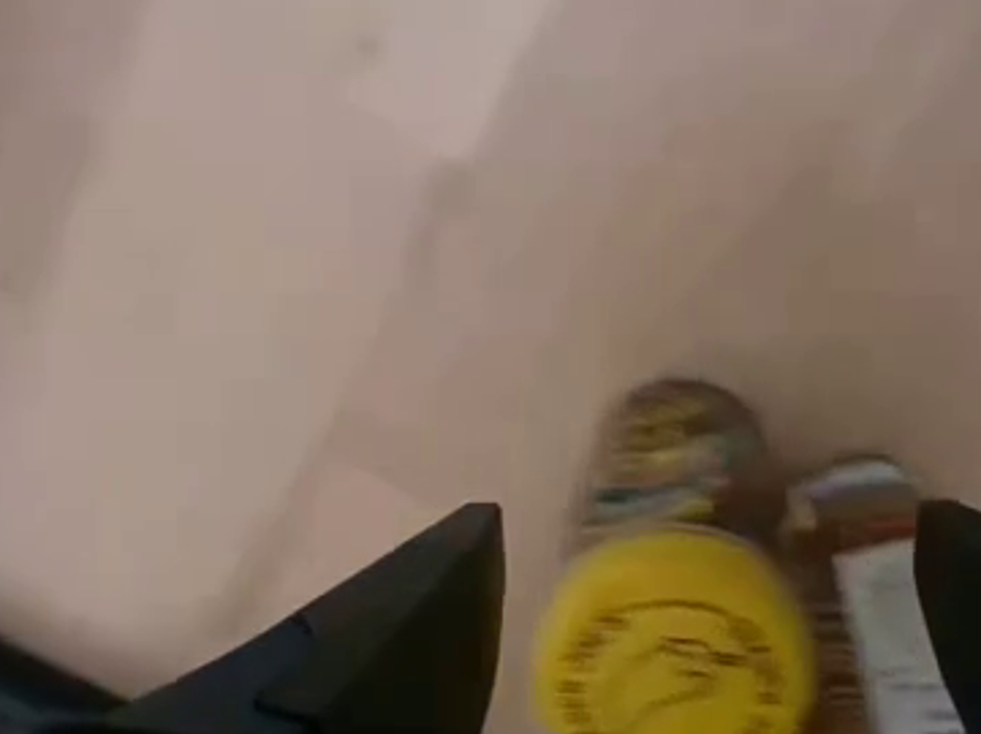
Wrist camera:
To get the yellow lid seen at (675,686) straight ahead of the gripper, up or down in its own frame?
Down
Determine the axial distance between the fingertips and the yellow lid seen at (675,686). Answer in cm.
2.4 centimetres
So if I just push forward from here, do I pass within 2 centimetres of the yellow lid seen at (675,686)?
Nope
